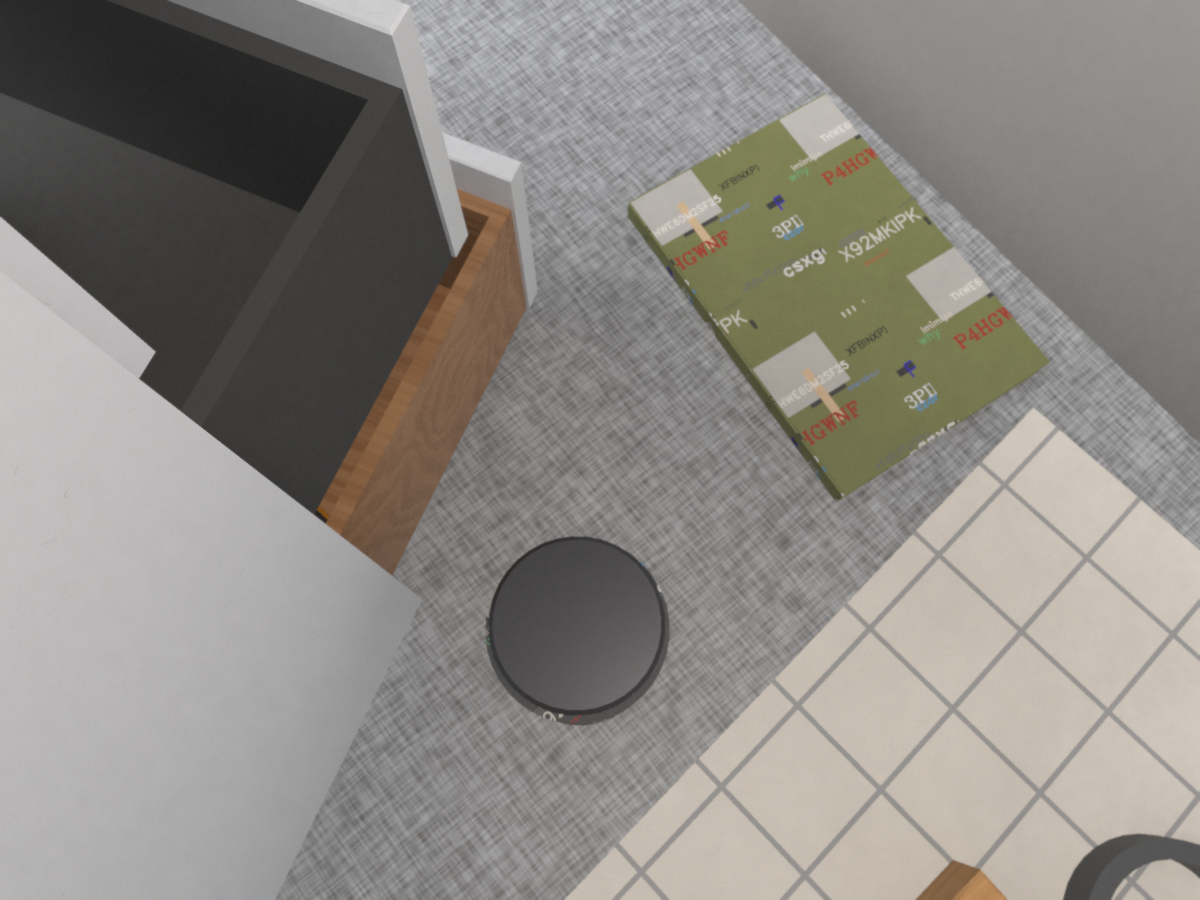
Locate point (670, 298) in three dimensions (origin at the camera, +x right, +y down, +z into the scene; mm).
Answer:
(44, -94, 567)

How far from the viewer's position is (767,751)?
48.8cm

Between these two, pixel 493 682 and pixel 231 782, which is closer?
pixel 231 782

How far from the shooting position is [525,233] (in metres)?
0.48

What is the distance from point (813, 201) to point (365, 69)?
349mm

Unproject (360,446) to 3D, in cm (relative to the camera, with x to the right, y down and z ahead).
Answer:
(-13.7, -0.2, 52.3)

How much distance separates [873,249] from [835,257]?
2.4 centimetres

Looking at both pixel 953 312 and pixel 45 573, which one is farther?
pixel 953 312

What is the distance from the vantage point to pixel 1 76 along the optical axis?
39.8 centimetres

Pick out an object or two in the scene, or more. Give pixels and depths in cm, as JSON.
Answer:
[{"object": "book", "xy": [834, 294], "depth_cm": 55.1}]

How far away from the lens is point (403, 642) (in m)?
0.50

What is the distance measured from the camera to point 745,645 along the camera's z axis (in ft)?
1.66

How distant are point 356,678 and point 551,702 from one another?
0.12 m

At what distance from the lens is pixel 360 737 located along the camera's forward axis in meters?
0.49

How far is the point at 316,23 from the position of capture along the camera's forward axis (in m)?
0.28

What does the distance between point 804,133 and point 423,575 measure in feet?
1.19

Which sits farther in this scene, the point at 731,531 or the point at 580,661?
the point at 731,531

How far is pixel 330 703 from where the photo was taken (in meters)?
0.42
